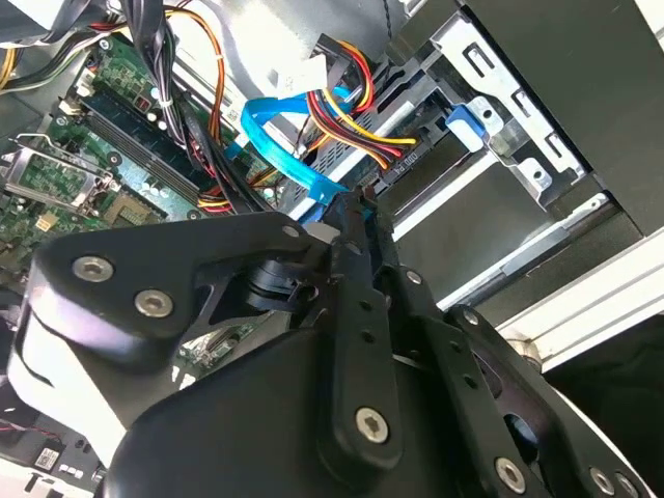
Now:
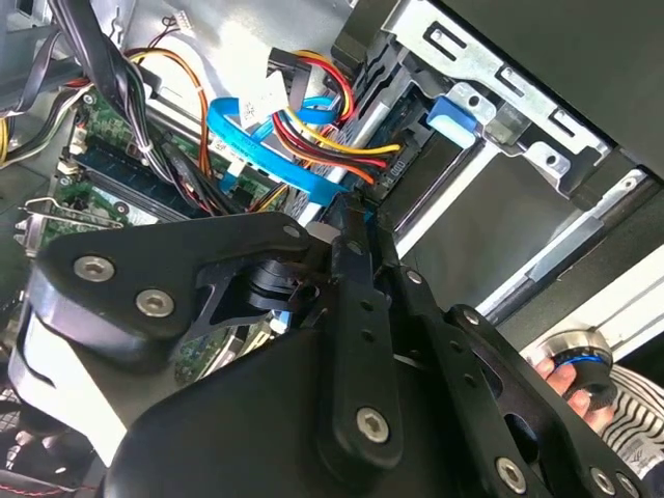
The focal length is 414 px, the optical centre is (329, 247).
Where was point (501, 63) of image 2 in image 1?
[518, 87]
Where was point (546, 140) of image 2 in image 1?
[537, 157]
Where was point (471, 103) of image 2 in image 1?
[485, 115]
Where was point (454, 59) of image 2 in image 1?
[483, 76]
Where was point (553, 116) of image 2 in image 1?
[548, 138]
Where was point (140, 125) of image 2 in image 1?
[166, 79]
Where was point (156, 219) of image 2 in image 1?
[148, 176]
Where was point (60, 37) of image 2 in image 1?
out of view
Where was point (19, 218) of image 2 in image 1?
[7, 150]
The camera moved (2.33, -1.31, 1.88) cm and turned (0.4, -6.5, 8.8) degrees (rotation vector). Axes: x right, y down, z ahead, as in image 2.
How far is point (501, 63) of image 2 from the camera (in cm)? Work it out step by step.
Match in image 1: (518, 87)
Lens distortion: small
Without the rotation = (518, 87) rotated by (-0.4, 6.5, -8.8) degrees = (548, 49)
Parallax in x = 548 - 501 = 47 px
Pixels from centre = 548 - 329 = 219 px
Depth = (focal length × move right - pixels from centre × move ahead) / parallax = (414 × 2.33 - 219 × 1.88) / 47 = (964.62 - 411.72) / 47 = 552.9 / 47 = 11.8 cm
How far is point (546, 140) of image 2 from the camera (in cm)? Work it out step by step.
Match in image 1: (537, 157)
Lens distortion: small
Without the rotation = (537, 157) rotated by (-0.4, 6.5, -8.8) degrees = (581, 118)
Parallax in x = 581 - 546 = 35 px
Pixels from centre = 581 - 329 = 252 px
Depth = (focal length × move right - pixels from centre × move ahead) / parallax = (414 × 2.33 - 252 × 1.88) / 35 = (964.62 - 473.76) / 35 = 490.86 / 35 = 14.0 cm
